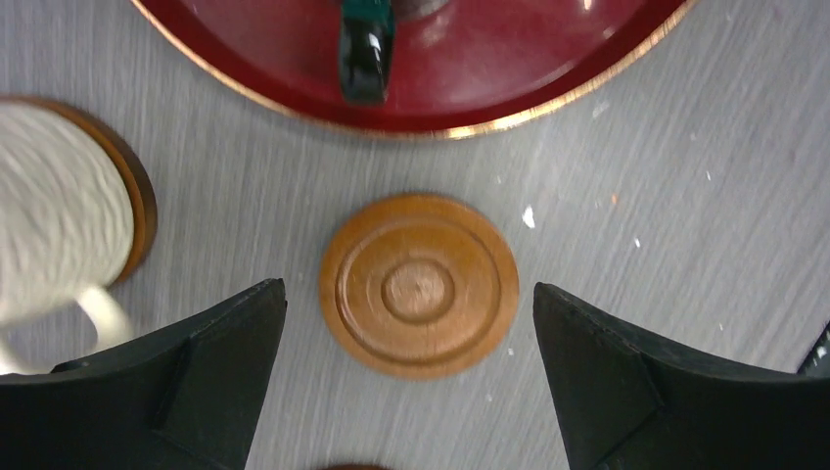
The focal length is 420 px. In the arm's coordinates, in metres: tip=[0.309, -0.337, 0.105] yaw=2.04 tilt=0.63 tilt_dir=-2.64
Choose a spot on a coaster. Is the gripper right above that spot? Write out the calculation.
Coaster: at (419, 276)
Going straight down, the gripper lands at: (413, 236)
Offset right in the picture ≈ 0.003 m
Offset up in the picture ≈ -0.023 m
Picture right, in the arm's axes = (cos(yaw), sin(yaw)) = (cos(2.04), sin(2.04)) = (-0.452, 0.892)
Picture up, in the arm's axes = (-sin(yaw), cos(yaw)) = (-0.892, -0.452)
Move = offset right · picture right + offset up · picture up = 0.003 · (-0.452, 0.892) + (-0.023) · (-0.892, -0.452) = (0.019, 0.013) m
Goal = tip + move = (0.309, -0.337) + (0.019, 0.013) = (0.328, -0.324) m
Length of the move = √(0.019² + 0.013²) = 0.023 m
Lined up (within 0.02 m)? 0.023 ≥ 0.02, so no
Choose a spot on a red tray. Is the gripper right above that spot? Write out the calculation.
Red tray: at (499, 59)
Going straight down, the gripper lands at: (413, 236)
Offset right in the picture ≈ 0.042 m
Offset up in the picture ≈ 0.089 m
Picture right, in the arm's axes = (cos(yaw), sin(yaw)) = (cos(2.04), sin(2.04)) = (-0.452, 0.892)
Picture up, in the arm's axes = (-sin(yaw), cos(yaw)) = (-0.892, -0.452)
Move = offset right · picture right + offset up · picture up = 0.042 · (-0.452, 0.892) + 0.089 · (-0.892, -0.452) = (-0.098, -0.003) m
Goal = tip + move = (0.309, -0.337) + (-0.098, -0.003) = (0.211, -0.340) m
Length of the move = √((-0.098)² + (-0.003)²) = 0.098 m
Lined up (within 0.02 m)? 0.098 ≥ 0.02, so no
